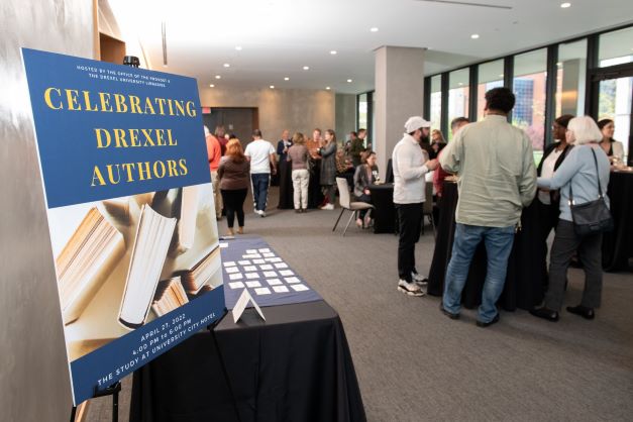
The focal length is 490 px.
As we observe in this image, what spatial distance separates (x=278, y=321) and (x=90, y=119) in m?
0.93

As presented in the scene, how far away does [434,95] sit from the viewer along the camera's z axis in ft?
46.2

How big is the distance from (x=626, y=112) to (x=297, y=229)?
549 centimetres

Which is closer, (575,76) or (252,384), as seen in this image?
(252,384)

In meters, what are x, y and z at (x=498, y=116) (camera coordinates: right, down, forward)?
(1.21, -0.63, 3.25)

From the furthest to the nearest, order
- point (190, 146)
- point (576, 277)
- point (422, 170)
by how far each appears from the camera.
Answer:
point (576, 277) > point (422, 170) > point (190, 146)

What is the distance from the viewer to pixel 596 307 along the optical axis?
12.1ft

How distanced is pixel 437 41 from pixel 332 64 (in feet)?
10.6

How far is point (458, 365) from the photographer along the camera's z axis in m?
2.91

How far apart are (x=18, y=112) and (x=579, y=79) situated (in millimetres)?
9949

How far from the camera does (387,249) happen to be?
19.6 ft

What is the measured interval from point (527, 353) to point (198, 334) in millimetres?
2287

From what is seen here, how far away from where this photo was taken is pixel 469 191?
3273mm

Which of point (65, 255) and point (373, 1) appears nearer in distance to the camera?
point (65, 255)

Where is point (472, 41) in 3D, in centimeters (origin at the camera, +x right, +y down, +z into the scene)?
(300, -324, 931)

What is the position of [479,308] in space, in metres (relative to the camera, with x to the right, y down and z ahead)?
(1.21, 0.72, 3.61)

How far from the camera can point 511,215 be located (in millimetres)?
3213

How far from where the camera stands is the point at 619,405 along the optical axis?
2.47 meters

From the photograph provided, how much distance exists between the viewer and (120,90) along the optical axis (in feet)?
4.04

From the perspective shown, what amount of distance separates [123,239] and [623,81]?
8.51 meters

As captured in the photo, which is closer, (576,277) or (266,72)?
(576,277)

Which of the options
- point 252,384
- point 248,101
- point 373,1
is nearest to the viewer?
point 252,384

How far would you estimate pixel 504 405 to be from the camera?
2.48 m
